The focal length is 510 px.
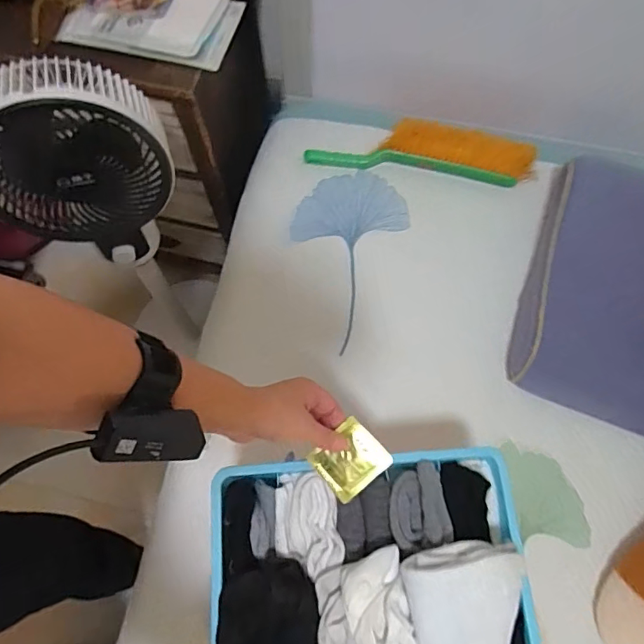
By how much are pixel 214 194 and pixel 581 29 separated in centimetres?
78.3

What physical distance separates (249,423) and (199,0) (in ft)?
1.886

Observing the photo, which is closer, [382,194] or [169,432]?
[169,432]

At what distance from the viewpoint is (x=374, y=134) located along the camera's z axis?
0.832m

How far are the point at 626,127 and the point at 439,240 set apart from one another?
74.2cm

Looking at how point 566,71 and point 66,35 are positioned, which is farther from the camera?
point 566,71

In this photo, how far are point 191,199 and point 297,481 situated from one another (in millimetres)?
584

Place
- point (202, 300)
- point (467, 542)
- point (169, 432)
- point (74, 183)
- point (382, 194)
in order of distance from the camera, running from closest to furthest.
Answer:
point (169, 432) → point (467, 542) → point (74, 183) → point (382, 194) → point (202, 300)

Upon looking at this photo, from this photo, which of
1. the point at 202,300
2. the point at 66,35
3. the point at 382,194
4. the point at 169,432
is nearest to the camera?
the point at 169,432

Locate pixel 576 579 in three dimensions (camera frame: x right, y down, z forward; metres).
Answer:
(0.330, 0.334, 0.658)

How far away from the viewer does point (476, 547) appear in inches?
18.56

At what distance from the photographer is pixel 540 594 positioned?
2.181 feet

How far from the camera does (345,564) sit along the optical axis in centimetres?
48.4

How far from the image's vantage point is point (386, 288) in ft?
2.661

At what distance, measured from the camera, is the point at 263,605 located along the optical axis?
0.471 m

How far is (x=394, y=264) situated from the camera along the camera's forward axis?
31.78 inches

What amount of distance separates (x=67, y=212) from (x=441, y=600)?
60.3 cm

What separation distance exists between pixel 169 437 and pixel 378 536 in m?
0.262

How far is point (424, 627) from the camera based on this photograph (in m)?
0.451

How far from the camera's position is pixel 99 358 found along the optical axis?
338 millimetres

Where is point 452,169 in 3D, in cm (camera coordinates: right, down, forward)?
(20.7, -24.3, 80.6)

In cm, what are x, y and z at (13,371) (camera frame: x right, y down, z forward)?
(-17.9, 2.9, 29.5)
